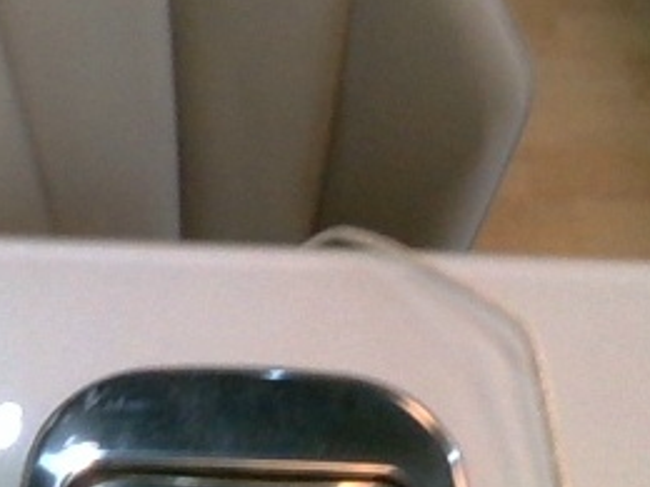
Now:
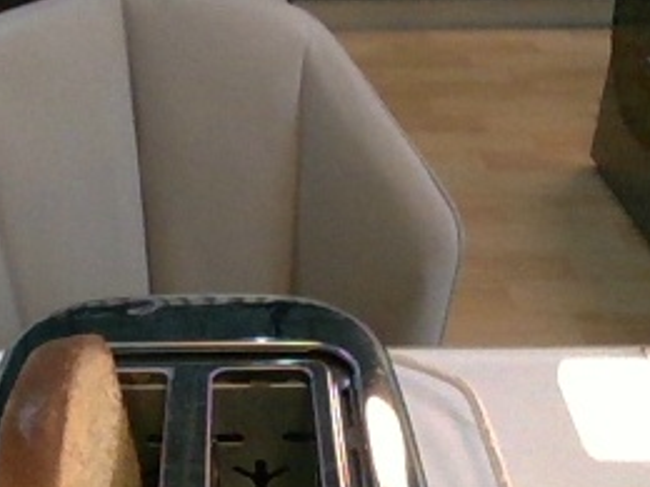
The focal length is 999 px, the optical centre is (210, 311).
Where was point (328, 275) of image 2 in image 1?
[377, 118]
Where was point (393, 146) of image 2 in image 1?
out of view
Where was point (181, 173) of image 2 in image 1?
out of view
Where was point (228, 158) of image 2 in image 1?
out of view
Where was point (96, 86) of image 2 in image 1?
out of view
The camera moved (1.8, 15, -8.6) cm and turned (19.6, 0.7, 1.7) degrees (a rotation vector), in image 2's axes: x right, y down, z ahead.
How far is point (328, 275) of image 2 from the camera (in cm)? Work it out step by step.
Match in image 1: (377, 118)
Lens distortion: small
Corrected for the turn = (377, 118) rotated by (-19.6, -0.7, -1.7) degrees = (362, 459)
Shift in y = 459 - 275 = 184 px
Pixels from centre = 459 - 311 = 148 px
Depth = (focal length · move down - pixels from centre · move ahead) / shift = (999 · 15 - 148 · (-8.6)) / 184 = (14985 - (-1272.8)) / 184 = 16257.8 / 184 = 88.4 cm
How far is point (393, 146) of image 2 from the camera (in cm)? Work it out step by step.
Match in image 1: out of view, so can't triangulate
Estimated depth ≈ 85.6 cm
